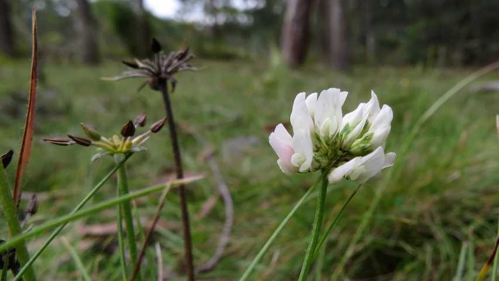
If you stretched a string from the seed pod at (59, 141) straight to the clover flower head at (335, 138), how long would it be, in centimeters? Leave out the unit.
4.9
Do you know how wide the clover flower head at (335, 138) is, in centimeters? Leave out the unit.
2.1
